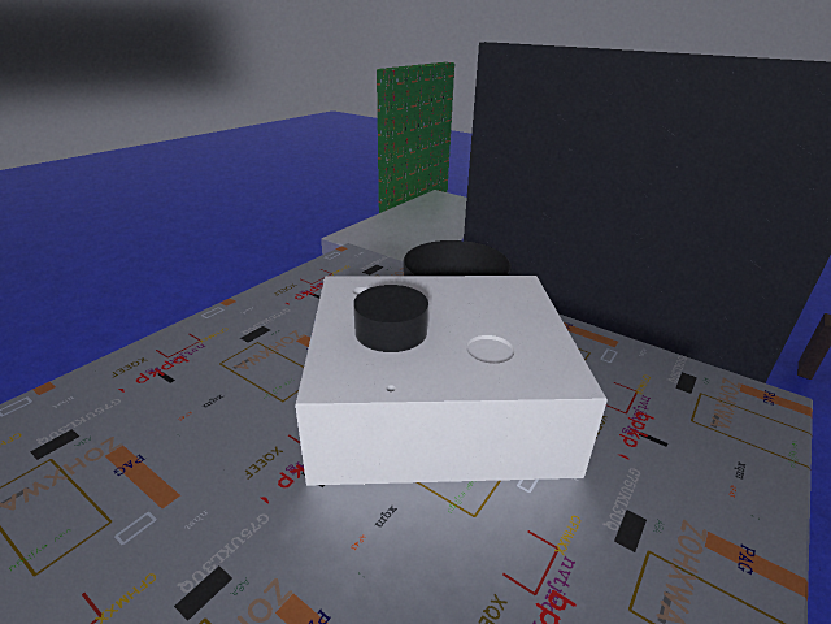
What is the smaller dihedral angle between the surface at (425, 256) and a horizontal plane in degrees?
88
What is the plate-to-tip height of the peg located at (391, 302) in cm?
2
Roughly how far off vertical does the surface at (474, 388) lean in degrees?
90
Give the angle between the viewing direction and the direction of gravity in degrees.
59
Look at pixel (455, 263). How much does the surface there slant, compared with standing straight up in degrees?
3
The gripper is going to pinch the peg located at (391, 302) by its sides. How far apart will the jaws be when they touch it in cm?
5
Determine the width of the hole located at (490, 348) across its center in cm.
3
